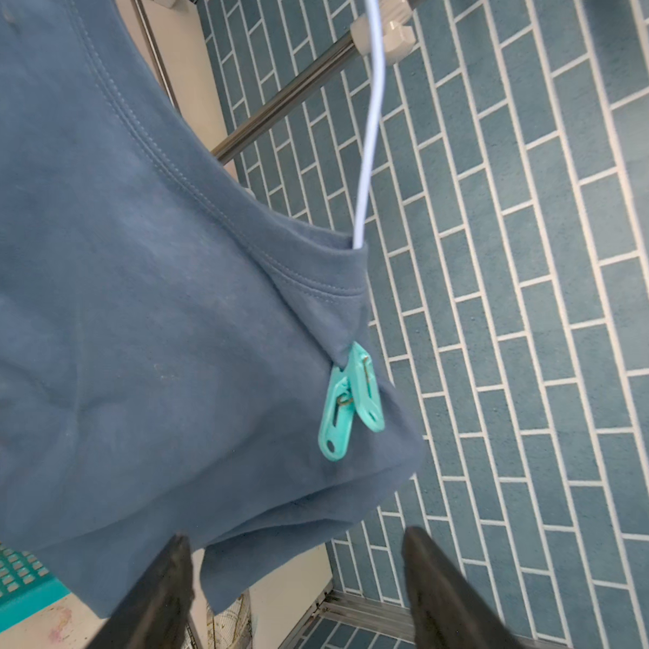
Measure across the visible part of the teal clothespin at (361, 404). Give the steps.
Actual size ≈ 2.3 cm
Opposite edges: (326, 398), (381, 408)
Apparent size = sqrt((381 - 326)^2 + (408 - 398)^2) = 56 px
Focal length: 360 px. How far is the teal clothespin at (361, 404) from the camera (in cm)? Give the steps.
Depth = focal length * actual size / apparent size = 360 * 2.3 / 56 = 14.8 cm
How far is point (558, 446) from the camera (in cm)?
48.3
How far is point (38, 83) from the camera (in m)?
0.131
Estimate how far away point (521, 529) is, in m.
0.522
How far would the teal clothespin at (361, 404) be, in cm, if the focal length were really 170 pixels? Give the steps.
Depth = focal length * actual size / apparent size = 170 * 2.3 / 56 = 7.0 cm
